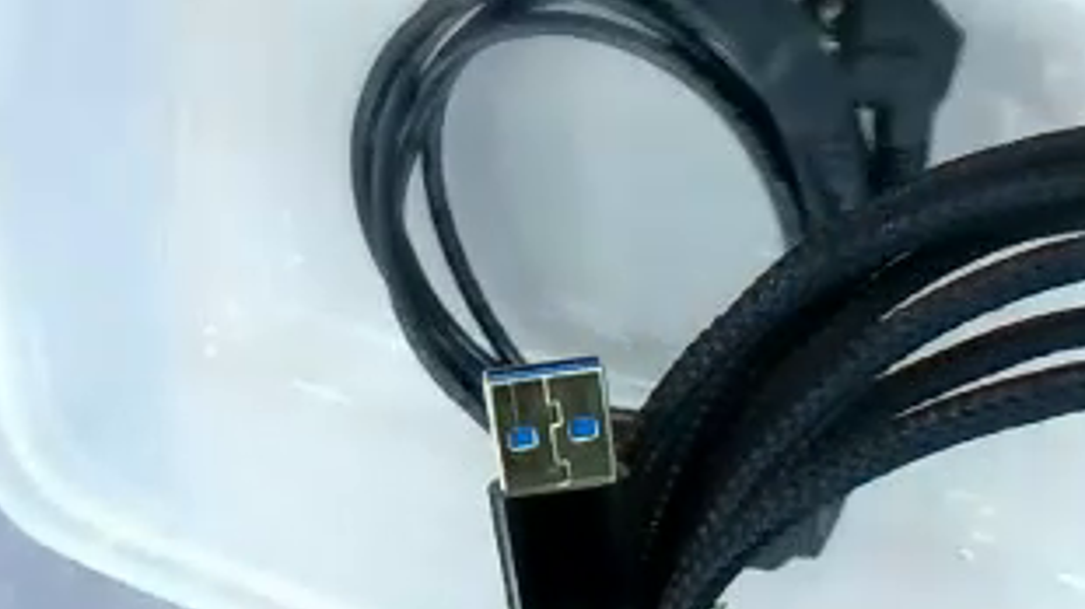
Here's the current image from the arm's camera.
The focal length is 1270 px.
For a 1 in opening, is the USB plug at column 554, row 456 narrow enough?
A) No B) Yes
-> B
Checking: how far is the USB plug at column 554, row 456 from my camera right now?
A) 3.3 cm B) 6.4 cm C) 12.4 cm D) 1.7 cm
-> C
